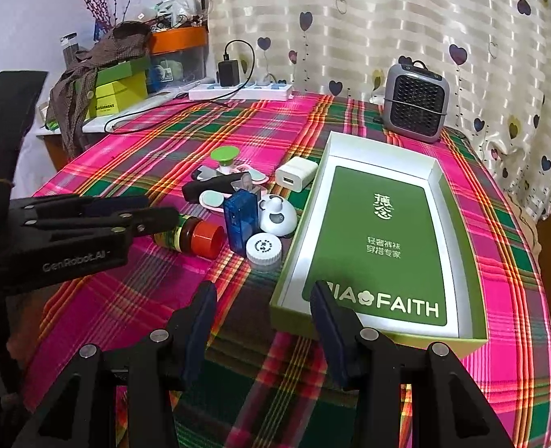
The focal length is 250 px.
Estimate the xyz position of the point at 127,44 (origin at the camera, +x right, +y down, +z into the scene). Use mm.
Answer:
(-421, -527, 490)

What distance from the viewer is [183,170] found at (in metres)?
0.30

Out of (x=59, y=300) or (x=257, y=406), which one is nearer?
(x=257, y=406)

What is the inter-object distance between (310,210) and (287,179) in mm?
61

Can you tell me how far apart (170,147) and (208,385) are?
0.34 meters

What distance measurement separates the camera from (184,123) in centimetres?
42.0

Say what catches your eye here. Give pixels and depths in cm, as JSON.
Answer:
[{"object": "white power strip", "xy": [241, 92], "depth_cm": 52.1}, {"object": "grey heater", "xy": [417, 102], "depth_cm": 34.4}, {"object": "green box tray", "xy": [466, 236], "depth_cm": 16.8}]

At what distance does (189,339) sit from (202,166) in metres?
0.24

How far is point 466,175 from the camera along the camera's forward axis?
0.31m

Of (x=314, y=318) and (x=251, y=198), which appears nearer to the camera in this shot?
(x=314, y=318)

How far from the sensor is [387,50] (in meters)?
0.53

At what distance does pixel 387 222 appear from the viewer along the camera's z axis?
0.742 feet

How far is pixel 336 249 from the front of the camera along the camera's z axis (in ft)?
0.67

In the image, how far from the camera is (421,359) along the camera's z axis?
6.7cm

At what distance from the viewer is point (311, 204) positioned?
0.723ft

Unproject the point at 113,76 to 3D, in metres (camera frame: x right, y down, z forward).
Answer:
(-0.433, -0.403, 0.483)

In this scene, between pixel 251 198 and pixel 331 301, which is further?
pixel 251 198

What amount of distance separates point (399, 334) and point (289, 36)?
82.2cm
